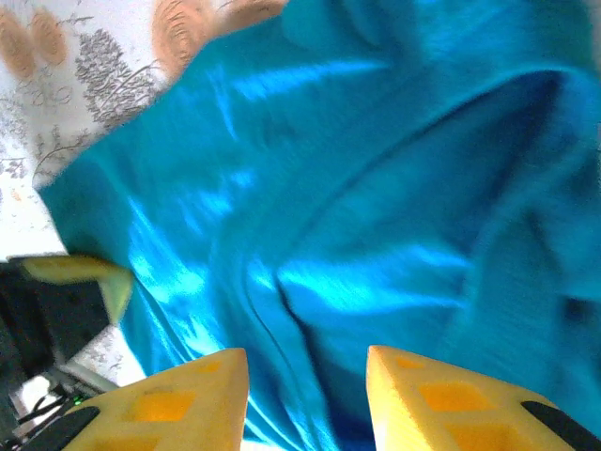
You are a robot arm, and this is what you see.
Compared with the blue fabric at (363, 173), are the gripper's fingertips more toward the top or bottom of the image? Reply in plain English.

The gripper's fingertips are closer to the bottom edge than the blue fabric at (363, 173).

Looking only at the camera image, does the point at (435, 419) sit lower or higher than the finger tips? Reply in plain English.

In the camera image, the point at (435, 419) appears lower than the finger tips.

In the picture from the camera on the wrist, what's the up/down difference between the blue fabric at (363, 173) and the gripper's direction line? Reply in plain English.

Looking through the wrist camera, the vertical separation between the gripper's forward line and the blue fabric is 32 mm up.

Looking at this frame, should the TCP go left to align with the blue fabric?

No.

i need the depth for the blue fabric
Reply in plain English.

In this image, the depth of the blue fabric is roughly 135 mm.

